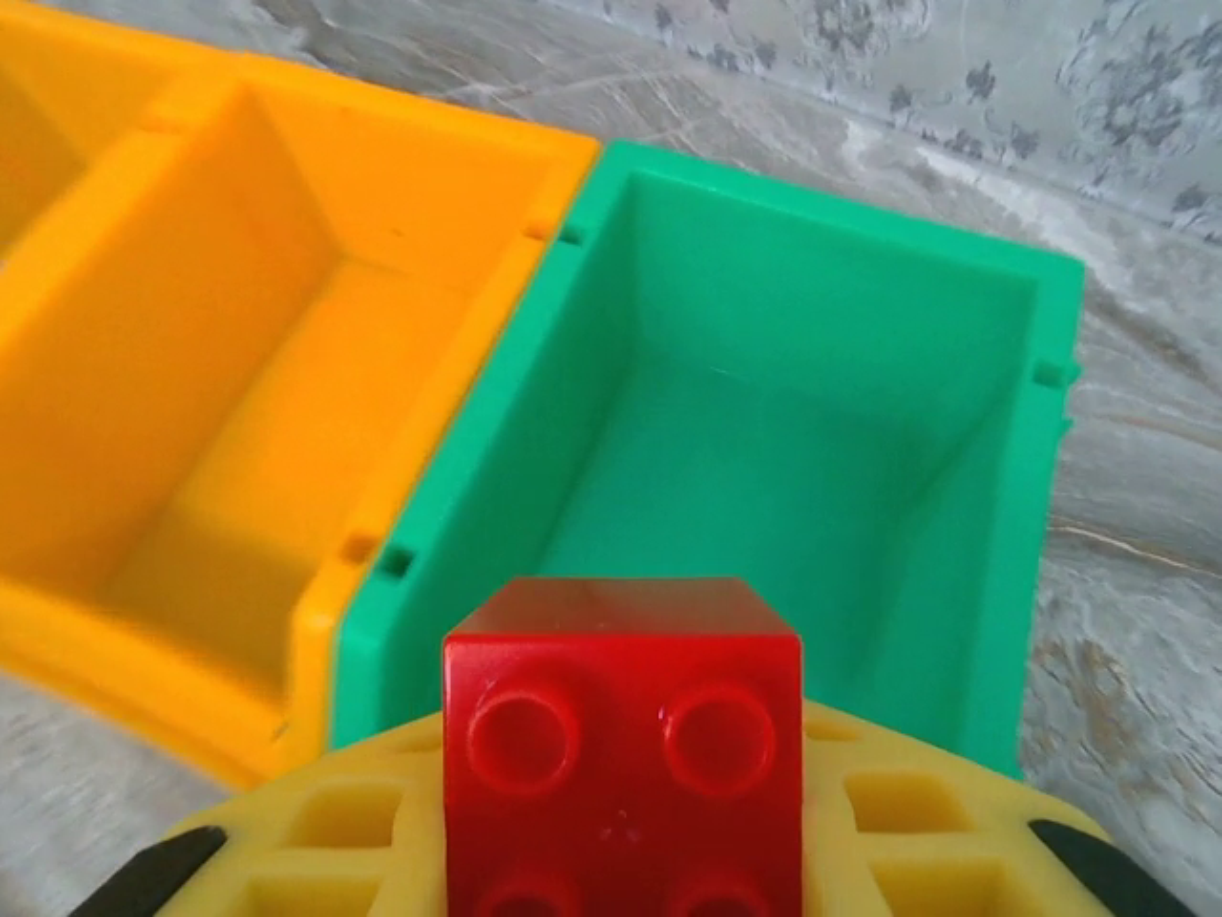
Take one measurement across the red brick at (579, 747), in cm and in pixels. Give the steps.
Physical span ≈ 2.9 cm
Edge pixels: (443, 747), (802, 747)
Span in pixels = 802 - 443 = 359 px
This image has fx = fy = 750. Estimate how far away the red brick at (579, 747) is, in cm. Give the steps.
Depth = focal length · physical span / span in pixels = 750 · 2.9 / 359 = 6.1 cm
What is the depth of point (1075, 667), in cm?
20.6
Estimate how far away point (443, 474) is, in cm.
15.4
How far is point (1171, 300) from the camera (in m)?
0.257
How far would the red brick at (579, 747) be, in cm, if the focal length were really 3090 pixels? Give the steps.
Depth = focal length · physical span / span in pixels = 3090 · 2.9 / 359 = 25.0 cm
